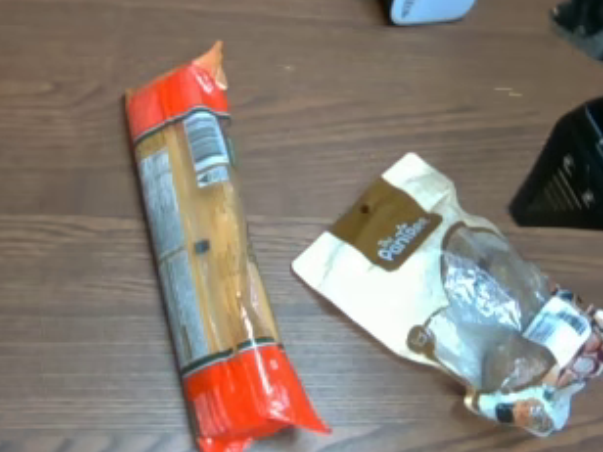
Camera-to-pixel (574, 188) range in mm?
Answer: Approx. 341 mm
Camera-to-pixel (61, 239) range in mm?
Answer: Approx. 460 mm
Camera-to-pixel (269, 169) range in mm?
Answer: Approx. 521 mm
